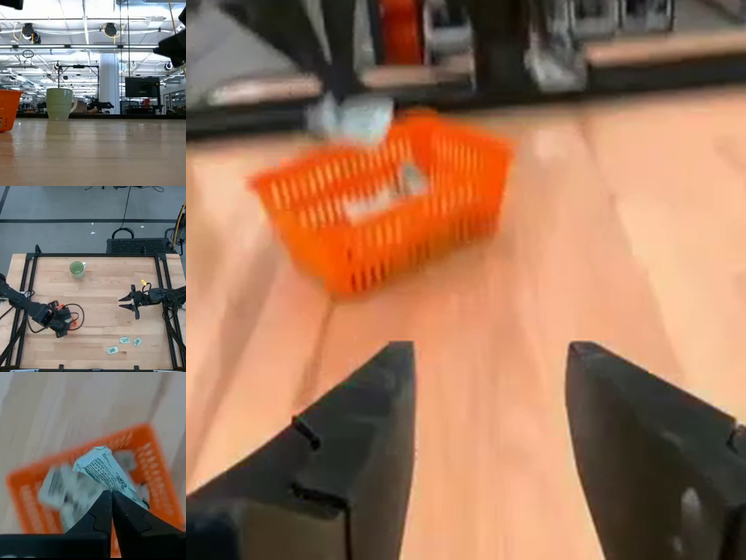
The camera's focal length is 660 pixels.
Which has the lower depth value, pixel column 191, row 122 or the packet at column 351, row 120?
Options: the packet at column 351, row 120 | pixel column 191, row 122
the packet at column 351, row 120
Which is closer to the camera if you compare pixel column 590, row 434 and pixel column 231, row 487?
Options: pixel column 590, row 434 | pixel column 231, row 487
pixel column 231, row 487
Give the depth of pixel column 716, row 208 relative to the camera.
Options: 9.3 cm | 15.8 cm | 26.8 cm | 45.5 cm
45.5 cm
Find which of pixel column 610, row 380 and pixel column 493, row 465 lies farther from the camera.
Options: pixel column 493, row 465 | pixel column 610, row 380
pixel column 493, row 465
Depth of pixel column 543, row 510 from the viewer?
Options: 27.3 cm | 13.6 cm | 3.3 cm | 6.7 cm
27.3 cm
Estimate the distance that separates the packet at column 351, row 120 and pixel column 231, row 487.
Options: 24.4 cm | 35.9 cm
35.9 cm
